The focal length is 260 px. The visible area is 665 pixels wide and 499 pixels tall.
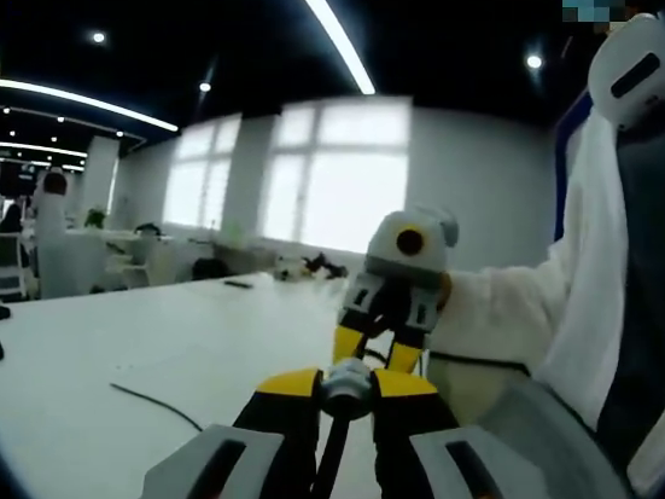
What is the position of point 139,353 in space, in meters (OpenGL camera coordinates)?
(-0.496, -0.259, -0.474)

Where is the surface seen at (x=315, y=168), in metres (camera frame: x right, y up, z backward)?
(-0.193, 0.903, -2.762)

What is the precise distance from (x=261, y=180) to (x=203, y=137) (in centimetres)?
154.7

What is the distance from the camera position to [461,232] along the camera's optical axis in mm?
2250

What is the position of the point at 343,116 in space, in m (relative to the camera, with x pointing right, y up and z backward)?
(0.110, 1.520, -2.654)

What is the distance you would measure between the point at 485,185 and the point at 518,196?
373 mm

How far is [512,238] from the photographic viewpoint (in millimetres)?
2058

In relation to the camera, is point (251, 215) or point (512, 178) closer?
point (512, 178)

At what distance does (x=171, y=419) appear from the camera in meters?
0.31

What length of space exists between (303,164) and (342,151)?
0.47 meters

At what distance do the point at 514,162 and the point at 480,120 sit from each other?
57.3 cm

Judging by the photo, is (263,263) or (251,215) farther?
(251,215)

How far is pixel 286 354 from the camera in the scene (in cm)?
67.3

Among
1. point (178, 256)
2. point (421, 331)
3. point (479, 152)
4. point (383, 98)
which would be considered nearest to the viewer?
point (421, 331)

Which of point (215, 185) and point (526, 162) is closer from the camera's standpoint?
point (526, 162)

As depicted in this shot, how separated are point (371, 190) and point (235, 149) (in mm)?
1986

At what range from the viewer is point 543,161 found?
1.88 metres

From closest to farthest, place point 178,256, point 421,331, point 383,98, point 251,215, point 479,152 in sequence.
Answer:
point 421,331 → point 178,256 → point 479,152 → point 383,98 → point 251,215

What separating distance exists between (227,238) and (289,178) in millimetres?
1148

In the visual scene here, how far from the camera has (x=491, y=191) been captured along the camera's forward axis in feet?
6.98

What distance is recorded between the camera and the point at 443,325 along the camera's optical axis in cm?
28.8

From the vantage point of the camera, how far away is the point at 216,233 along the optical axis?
3.24 meters

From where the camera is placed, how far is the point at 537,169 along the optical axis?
1.92 m
